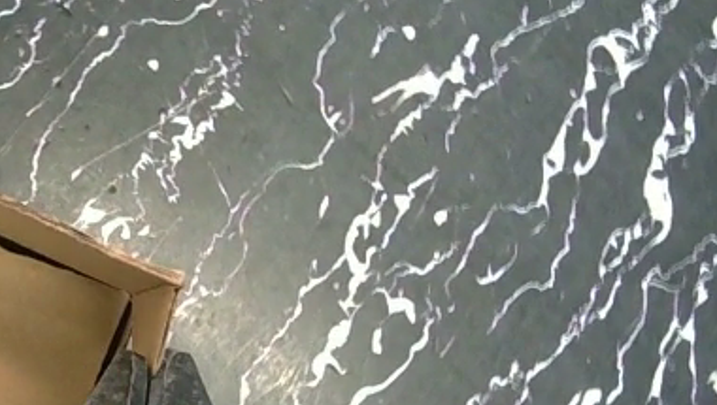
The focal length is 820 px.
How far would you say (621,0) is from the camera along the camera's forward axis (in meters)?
0.461

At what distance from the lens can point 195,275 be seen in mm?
366

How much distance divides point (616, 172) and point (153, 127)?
23.7cm

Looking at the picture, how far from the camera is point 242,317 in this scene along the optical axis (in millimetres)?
372

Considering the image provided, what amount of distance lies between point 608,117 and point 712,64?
0.069 metres

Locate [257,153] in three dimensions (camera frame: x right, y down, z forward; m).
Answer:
(-0.048, -0.023, 0.382)

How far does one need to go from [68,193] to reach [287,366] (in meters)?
0.128

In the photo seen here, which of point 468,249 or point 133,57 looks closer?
point 133,57

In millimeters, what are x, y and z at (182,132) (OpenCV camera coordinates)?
(-81, -32, 370)

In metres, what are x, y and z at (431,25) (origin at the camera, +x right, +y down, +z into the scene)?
(0.032, -0.085, 0.420)

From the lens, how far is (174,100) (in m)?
0.370

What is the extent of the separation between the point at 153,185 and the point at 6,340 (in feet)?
0.647

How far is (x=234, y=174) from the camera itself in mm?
377

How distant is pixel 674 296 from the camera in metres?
0.458

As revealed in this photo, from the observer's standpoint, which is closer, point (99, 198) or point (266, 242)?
point (99, 198)

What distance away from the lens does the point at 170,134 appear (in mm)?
368

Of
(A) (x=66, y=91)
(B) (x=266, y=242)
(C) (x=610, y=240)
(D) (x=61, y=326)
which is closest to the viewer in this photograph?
(D) (x=61, y=326)

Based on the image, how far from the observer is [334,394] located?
0.386 metres

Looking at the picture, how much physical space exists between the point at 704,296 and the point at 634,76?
0.120m

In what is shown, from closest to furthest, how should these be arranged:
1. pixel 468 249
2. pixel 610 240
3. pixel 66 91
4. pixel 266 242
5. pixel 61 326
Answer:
1. pixel 61 326
2. pixel 66 91
3. pixel 266 242
4. pixel 468 249
5. pixel 610 240

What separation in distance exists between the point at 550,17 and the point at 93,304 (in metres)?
0.328

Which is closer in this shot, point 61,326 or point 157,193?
point 61,326

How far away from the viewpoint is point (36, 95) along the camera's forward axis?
34.7 cm
